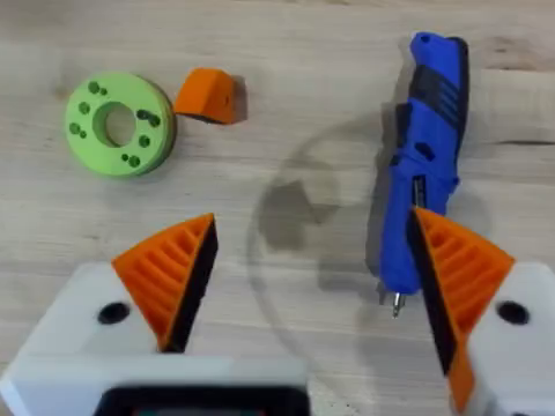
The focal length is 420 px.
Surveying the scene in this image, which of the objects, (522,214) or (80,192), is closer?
(522,214)

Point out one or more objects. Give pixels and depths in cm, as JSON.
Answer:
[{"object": "blue screwdriver", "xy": [423, 138], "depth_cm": 31.2}]

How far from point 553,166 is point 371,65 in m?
0.17

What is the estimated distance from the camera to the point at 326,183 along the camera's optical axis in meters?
0.36

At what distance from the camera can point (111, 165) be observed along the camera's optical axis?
0.36 m

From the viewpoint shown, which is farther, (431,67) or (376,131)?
(376,131)

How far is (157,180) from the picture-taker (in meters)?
0.38

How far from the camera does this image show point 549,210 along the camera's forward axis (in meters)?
0.34

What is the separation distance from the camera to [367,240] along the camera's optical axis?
365 millimetres

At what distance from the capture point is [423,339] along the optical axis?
36.9 centimetres

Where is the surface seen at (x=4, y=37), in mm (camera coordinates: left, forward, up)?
(238, 381, 149)

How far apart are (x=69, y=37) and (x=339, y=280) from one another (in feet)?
1.03

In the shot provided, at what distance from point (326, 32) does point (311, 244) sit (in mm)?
180

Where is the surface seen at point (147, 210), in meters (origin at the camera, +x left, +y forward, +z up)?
(0.115, 0.384, -0.002)

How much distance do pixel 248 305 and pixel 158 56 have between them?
0.23m

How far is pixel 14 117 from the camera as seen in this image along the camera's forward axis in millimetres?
388

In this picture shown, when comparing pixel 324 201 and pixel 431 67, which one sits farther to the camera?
pixel 324 201

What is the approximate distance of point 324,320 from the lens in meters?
0.38
